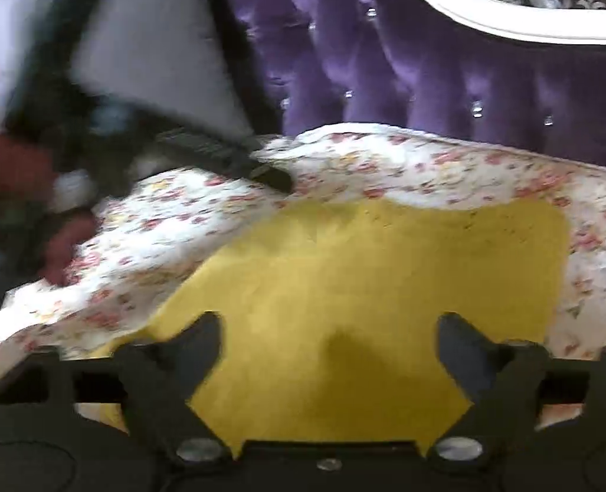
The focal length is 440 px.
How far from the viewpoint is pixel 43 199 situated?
0.640 feet

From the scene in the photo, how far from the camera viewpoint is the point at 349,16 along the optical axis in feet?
1.778

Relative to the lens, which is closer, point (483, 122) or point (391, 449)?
point (391, 449)

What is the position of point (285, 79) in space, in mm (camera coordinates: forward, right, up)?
(635, -29, 252)

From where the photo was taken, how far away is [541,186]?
356 mm

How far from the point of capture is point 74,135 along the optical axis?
18.4cm

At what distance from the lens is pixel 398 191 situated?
16.33 inches

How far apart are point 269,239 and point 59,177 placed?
158 mm

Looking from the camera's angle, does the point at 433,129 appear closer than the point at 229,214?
No

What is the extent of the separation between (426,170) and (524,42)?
0.193 metres

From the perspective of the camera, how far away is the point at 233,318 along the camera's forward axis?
0.263 metres

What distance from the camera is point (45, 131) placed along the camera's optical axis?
184 mm

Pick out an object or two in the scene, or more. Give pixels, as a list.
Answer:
- yellow cloth (374, 281)

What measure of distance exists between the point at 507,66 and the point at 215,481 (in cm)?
50.3

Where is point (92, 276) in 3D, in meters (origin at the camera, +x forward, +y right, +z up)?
(0.373, -0.194, -0.030)

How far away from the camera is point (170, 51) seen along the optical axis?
0.518 m

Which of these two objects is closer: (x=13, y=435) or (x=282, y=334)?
(x=13, y=435)

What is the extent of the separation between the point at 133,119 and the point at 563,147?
1.350 feet
